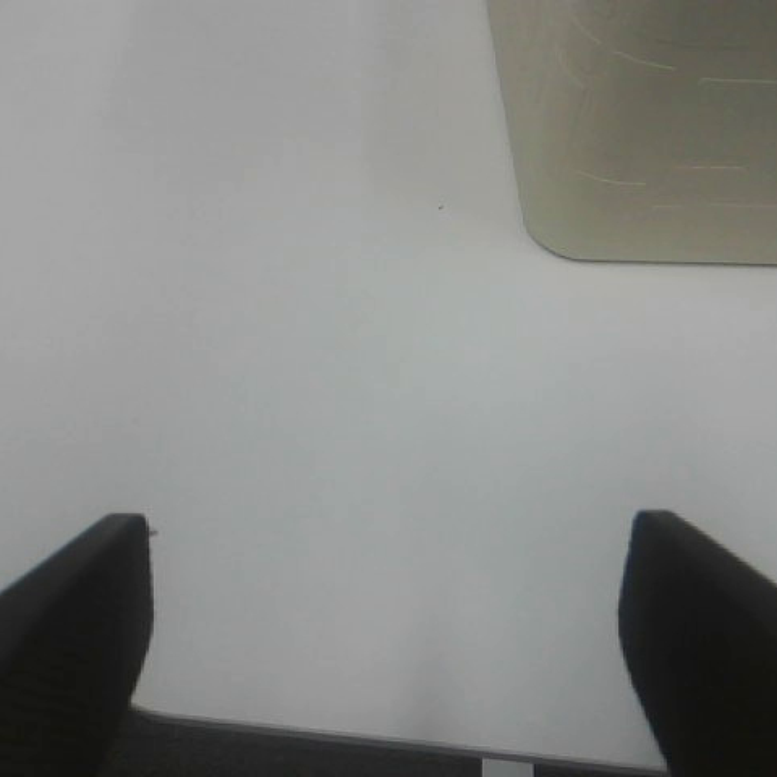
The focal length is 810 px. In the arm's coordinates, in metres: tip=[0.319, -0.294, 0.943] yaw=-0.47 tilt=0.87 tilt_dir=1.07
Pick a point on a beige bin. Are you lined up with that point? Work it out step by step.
Beige bin: pixel (687, 130)
Where the gripper would land if it went straight down: (357, 715)
Offset right in the picture ≈ 0.141 m
Offset up in the picture ≈ 0.230 m
Picture right, in the arm's axes = (cos(yaw), sin(yaw)) = (cos(-0.47), sin(-0.47)) = (0.892, -0.453)
Picture up, in the arm's axes = (-sin(yaw), cos(yaw)) = (0.453, 0.892)
Move = offset right · picture right + offset up · picture up = 0.141 · (0.892, -0.453) + 0.230 · (0.453, 0.892) = (0.230, 0.141) m
Goal = tip + move = (0.319, -0.294) + (0.230, 0.141) = (0.549, -0.153) m
Length of the move = √(0.230² + 0.141²) = 0.270 m
Lined up (within 0.02 m)? 0.270 ≥ 0.02, so no
